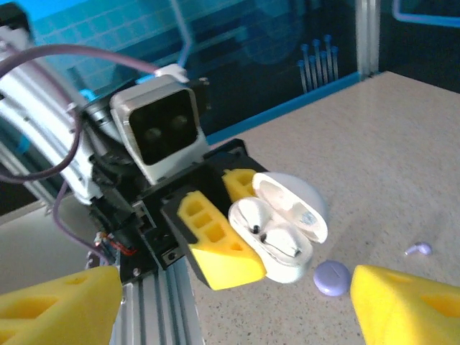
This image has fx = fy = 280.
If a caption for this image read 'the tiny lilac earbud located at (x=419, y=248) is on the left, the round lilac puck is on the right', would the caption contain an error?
Yes.

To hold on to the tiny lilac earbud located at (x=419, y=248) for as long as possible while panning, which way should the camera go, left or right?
Right.

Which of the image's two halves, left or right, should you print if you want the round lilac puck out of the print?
Left.

